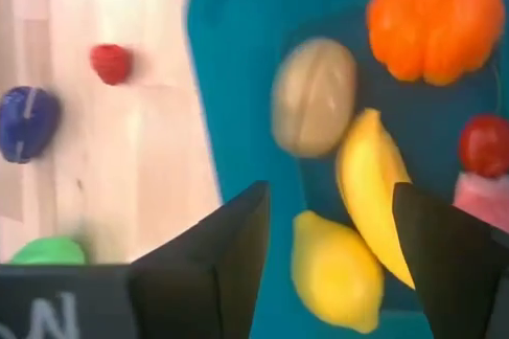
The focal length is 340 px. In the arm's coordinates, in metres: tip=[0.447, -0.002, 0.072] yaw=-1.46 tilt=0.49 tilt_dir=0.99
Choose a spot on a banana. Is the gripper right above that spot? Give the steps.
Banana: pixel (366, 193)
Going straight down, the gripper lands at: (359, 187)
Gap right in the picture ≈ 0.004 m
Gap up in the picture ≈ -0.002 m
Picture right, in the arm's axes = (cos(yaw), sin(yaw)) = (cos(-1.46), sin(-1.46)) = (0.111, -0.994)
Picture up, in the arm's axes = (-sin(yaw), cos(yaw)) = (0.994, 0.111)
Move = gap right × picture right + gap up × picture up = 0.004 × (0.111, -0.994) + (-0.002) × (0.994, 0.111) = (-0.002, -0.004) m
New position = tip + move = (0.447, -0.002) + (-0.002, -0.004) = (0.445, -0.006) m
Length of the move = √((-0.002)² + (-0.004)²) = 0.004 m
Lined up (within 0.02 m)? 0.004 < 0.02, so yes
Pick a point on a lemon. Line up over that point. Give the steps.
Lemon: pixel (329, 271)
Going straight down, the gripper lands at: (359, 187)
Gap right in the picture ≈ -0.012 m
Gap up in the picture ≈ -0.040 m
Picture right, in the arm's axes = (cos(yaw), sin(yaw)) = (cos(-1.46), sin(-1.46)) = (0.111, -0.994)
Picture up, in the arm's axes = (-sin(yaw), cos(yaw)) = (0.994, 0.111)
Move = gap right × picture right + gap up × picture up = -0.012 × (0.111, -0.994) + (-0.040) × (0.994, 0.111) = (-0.041, 0.007) m
New position = tip + move = (0.447, -0.002) + (-0.041, 0.007) = (0.406, 0.005) m
Length of the move = √((-0.041)² + 0.007²) = 0.042 m
Already lined up (within 0.02 m)? 0.042 ≥ 0.02, so no
